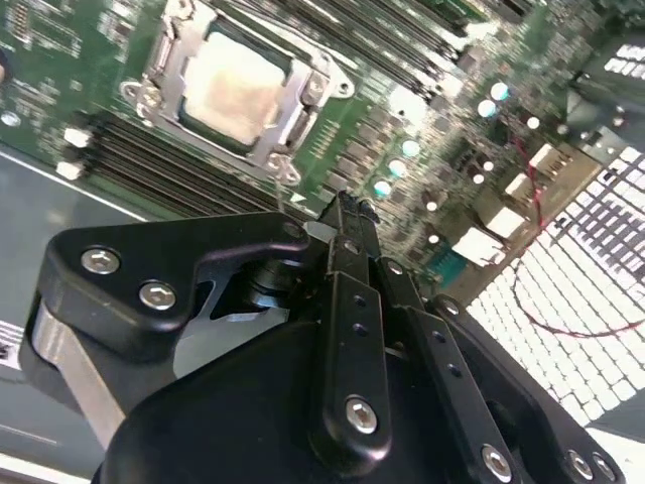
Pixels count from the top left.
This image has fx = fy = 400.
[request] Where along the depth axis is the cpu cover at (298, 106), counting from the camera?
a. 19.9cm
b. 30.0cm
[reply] a. 19.9cm
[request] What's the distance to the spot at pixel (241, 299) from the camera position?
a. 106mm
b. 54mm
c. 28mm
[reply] a. 106mm
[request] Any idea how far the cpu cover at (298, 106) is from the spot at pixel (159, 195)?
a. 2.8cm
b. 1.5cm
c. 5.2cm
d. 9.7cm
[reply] d. 9.7cm
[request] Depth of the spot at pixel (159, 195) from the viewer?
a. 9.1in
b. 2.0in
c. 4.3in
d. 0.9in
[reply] a. 9.1in
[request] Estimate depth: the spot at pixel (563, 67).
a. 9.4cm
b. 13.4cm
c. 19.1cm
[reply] c. 19.1cm
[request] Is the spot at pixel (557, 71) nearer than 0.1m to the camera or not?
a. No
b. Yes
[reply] a. No
